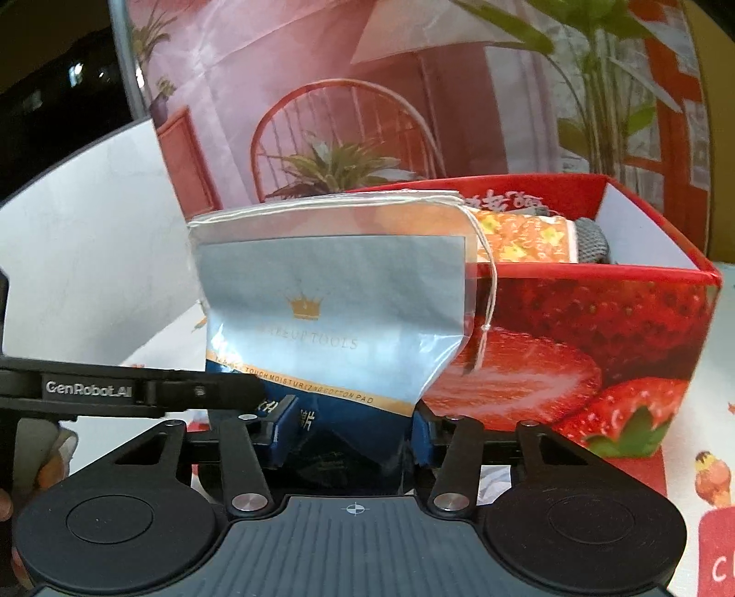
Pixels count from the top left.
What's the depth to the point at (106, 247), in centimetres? I'd estimate 95.9 cm.
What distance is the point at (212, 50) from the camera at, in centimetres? That's 55.8 cm.
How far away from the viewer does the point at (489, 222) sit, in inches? Estimated at 10.2 in.
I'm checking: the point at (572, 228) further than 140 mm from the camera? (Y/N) Y.
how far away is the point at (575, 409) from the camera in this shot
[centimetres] Maybe 16.7 cm.
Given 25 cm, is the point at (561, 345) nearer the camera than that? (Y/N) Y.
